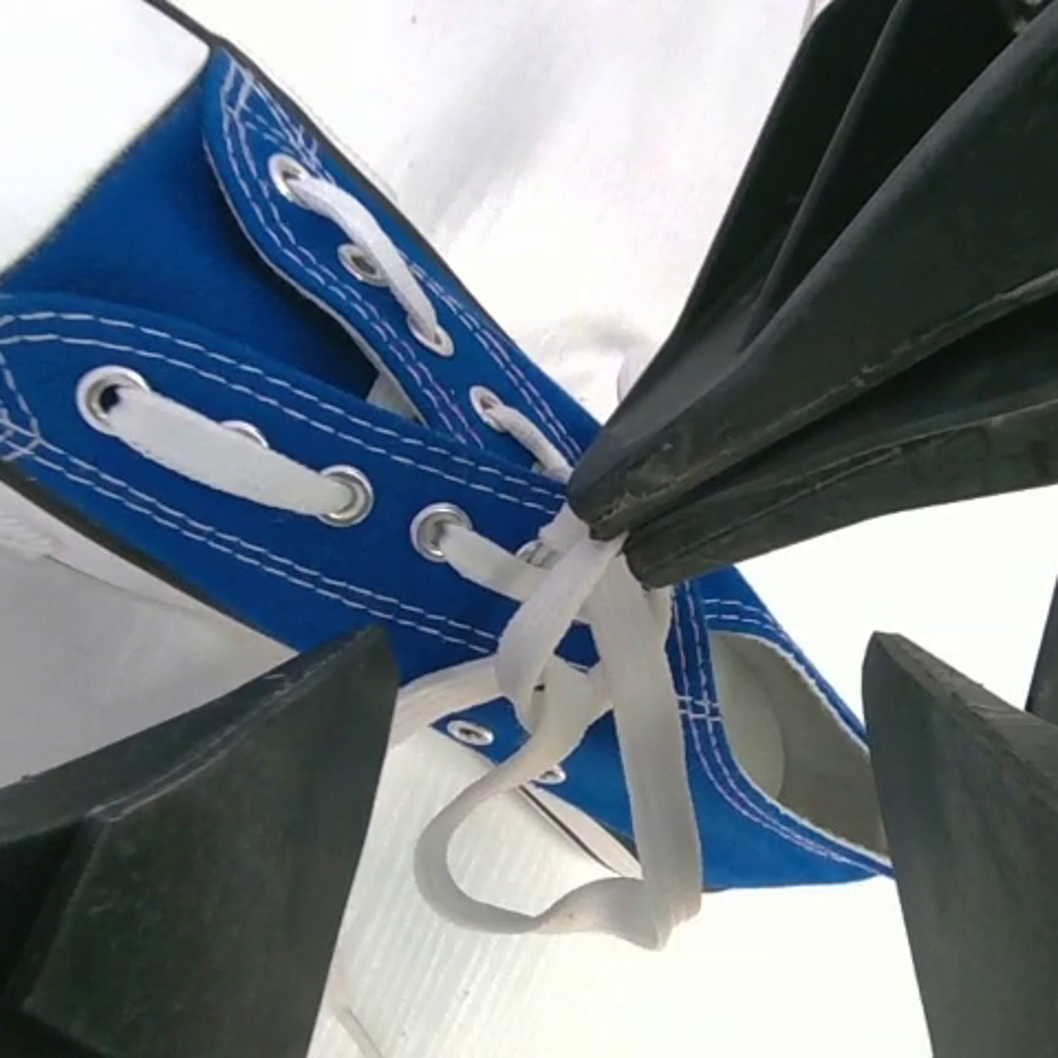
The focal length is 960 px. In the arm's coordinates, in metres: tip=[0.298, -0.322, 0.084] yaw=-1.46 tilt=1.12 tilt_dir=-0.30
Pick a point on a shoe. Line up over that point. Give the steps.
Shoe: at (80, 285)
Going straight down, the gripper lands at: (630, 645)
Error right in the picture ~ -0.073 m
Error up in the picture ~ 0.049 m
Picture right, in the arm's axes = (cos(yaw), sin(yaw)) = (cos(-1.46), sin(-1.46)) = (0.111, -0.994)
Picture up, in the arm's axes = (-sin(yaw), cos(yaw)) = (0.994, 0.111)
Move = error right * picture right + error up * picture up = -0.073 * (0.111, -0.994) + 0.049 * (0.994, 0.111) = (0.041, 0.078) m
New position = tip + move = (0.298, -0.322) + (0.041, 0.078) = (0.339, -0.244) m
Length of the move = sqrt(0.041**2 + 0.078**2) = 0.088 m
Already lined up (within 0.02 m)? 0.088 >= 0.02, so no
